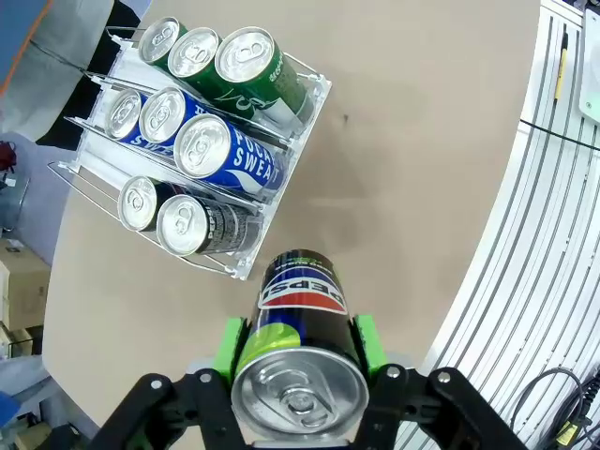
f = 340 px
The distance from point (201, 353) to the black Pepsi can at (298, 318) is 34.1 centimetres.
The estimated depth of point (201, 353) from the camera is 40.9 centimetres.
Seen from the camera, of the black Pepsi can at (298, 318) and the dispenser at (243, 272) the further one is the dispenser.
